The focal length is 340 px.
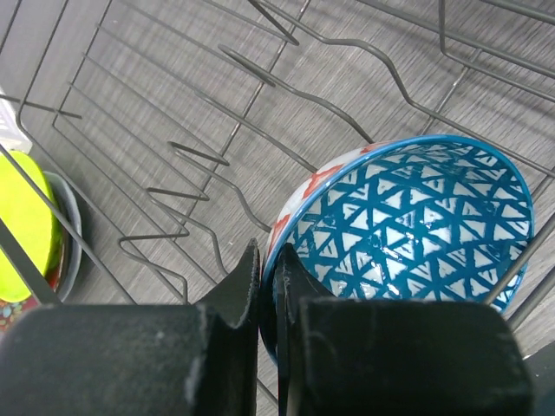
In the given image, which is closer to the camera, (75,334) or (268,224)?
(75,334)

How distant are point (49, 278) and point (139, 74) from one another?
8.12 inches

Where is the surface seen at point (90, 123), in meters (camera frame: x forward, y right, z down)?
(0.356, -0.198, -0.091)

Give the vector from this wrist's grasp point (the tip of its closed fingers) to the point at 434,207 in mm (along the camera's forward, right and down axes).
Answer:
(13, 78, -19)

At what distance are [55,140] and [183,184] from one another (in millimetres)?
205

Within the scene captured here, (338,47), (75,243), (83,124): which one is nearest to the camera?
(338,47)

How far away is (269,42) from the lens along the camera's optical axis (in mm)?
258

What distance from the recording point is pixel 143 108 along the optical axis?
31.9 centimetres

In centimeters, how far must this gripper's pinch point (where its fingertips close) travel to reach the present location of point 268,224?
10.3

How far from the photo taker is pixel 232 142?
269mm

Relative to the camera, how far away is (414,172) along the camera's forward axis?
0.502 feet

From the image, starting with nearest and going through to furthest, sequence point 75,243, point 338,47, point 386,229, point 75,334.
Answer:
point 75,334
point 386,229
point 338,47
point 75,243

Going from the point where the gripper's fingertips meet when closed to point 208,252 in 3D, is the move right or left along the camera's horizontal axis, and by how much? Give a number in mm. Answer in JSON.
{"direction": "left", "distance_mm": 53}

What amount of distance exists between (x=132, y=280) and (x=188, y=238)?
0.261ft

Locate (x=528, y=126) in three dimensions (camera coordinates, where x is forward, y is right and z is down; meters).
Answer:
(0.180, 0.134, -0.045)

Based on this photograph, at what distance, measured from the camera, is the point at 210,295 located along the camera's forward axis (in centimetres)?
9.0

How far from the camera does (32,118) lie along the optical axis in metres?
0.410

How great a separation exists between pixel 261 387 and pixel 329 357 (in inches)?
9.49

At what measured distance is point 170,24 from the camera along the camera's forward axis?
1.008ft

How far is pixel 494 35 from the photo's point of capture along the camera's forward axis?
18.9cm

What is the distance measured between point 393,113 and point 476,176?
0.273 feet

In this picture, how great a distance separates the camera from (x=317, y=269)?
0.551ft

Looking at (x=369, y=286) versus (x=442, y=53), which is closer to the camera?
(x=369, y=286)

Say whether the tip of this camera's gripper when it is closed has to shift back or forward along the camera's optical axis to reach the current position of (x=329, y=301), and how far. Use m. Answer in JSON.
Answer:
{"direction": "back", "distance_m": 0.113}

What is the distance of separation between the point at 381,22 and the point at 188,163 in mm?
180

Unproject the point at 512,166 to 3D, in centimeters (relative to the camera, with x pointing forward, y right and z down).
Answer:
(12.9, 9.0, -1.7)

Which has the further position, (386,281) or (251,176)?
(251,176)
